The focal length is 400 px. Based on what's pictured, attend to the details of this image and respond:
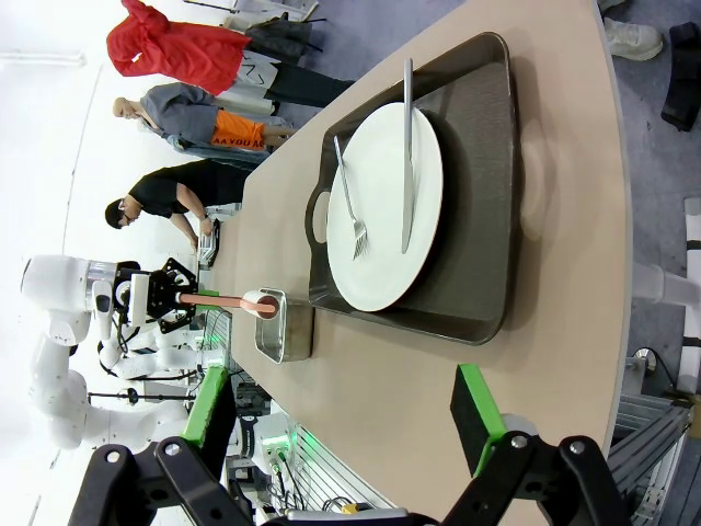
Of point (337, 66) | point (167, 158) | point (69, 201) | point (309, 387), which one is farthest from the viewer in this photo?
point (167, 158)

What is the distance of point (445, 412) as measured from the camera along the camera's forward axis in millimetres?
372

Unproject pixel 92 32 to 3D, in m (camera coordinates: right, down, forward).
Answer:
(-3.400, -3.104, 3.722)

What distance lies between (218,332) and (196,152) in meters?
1.88

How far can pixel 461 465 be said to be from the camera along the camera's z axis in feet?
1.11

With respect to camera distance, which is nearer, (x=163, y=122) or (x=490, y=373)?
(x=490, y=373)

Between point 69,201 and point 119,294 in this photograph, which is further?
point 69,201

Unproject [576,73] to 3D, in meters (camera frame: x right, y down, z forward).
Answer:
(0.185, -0.161, 0.263)

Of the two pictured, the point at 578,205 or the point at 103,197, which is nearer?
the point at 578,205

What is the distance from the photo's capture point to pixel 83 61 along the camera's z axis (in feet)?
12.25

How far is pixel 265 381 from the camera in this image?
889 millimetres

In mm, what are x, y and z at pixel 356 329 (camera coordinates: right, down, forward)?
(6, 82, 543)

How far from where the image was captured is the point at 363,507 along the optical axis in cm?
71.0

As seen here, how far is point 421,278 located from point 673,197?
95.7 cm

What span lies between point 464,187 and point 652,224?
3.025ft

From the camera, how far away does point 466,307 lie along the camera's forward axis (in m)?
0.36

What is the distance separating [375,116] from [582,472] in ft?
1.60

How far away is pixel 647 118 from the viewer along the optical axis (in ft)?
2.99

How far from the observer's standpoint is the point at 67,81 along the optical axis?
3689 mm

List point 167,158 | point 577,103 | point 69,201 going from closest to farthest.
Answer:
1. point 577,103
2. point 69,201
3. point 167,158

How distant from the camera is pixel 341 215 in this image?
564 millimetres

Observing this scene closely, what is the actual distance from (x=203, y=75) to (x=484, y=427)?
8.062 feet

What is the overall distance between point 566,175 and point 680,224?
3.040ft
